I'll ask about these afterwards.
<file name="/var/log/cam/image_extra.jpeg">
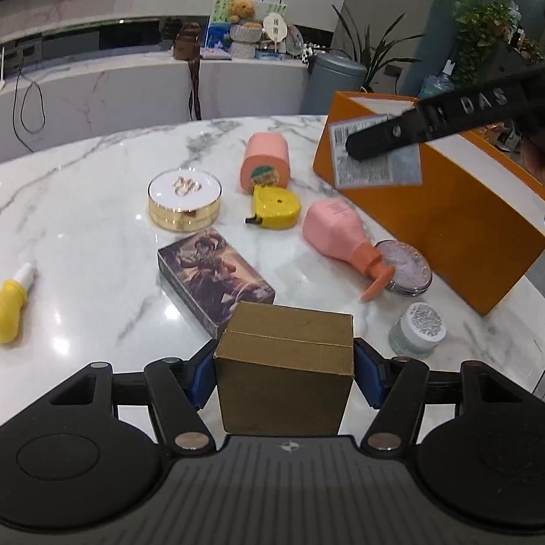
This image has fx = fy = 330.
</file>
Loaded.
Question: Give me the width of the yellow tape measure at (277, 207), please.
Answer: 2.0 in.

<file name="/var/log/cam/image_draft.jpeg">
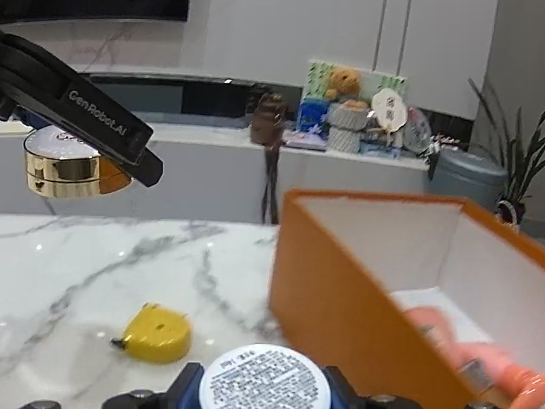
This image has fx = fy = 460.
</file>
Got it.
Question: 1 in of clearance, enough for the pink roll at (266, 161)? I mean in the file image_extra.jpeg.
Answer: No.

